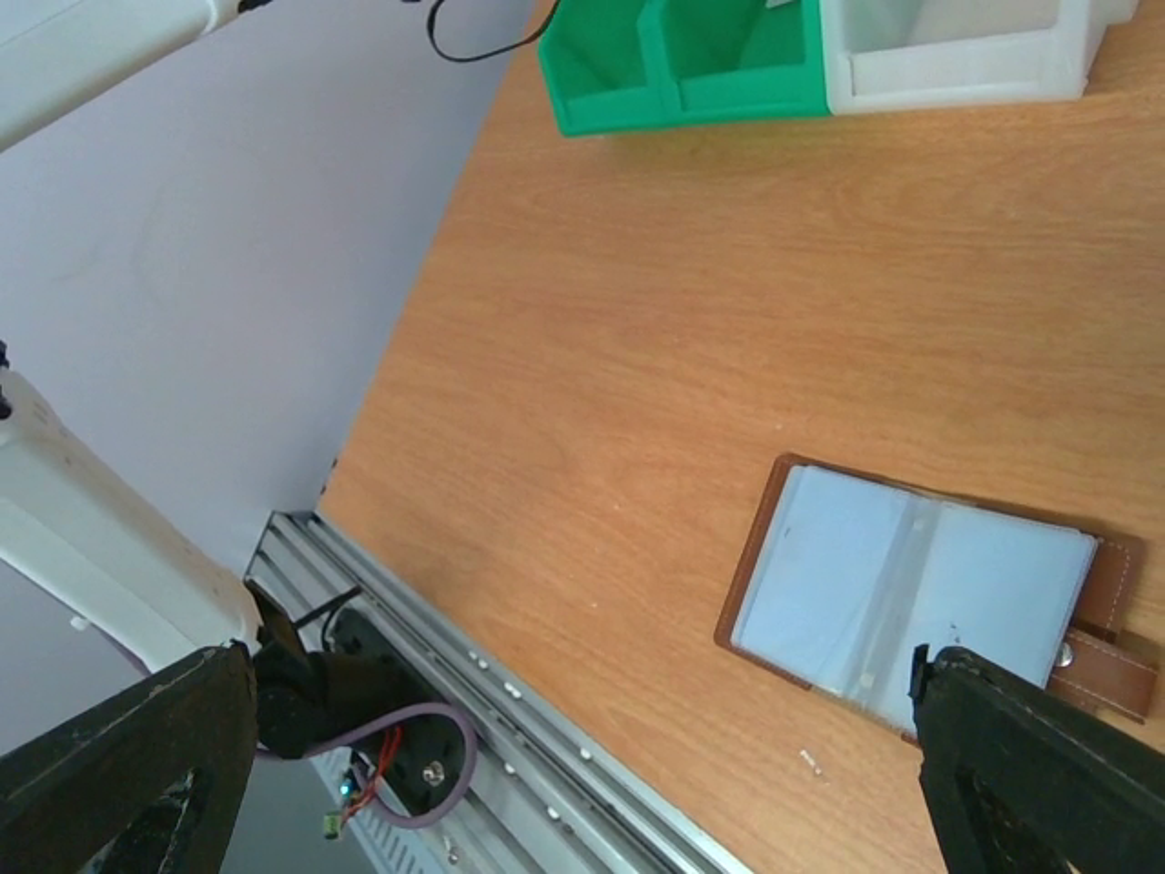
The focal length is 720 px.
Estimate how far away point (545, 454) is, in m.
0.505
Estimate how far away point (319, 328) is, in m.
0.740
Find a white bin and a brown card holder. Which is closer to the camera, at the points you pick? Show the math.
White bin: at (896, 53), depth ≈ 34.8 cm
Brown card holder: at (1102, 674), depth ≈ 24.9 cm
Depths: 24.9 < 34.8
Answer: brown card holder
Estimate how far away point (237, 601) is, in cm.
41.7
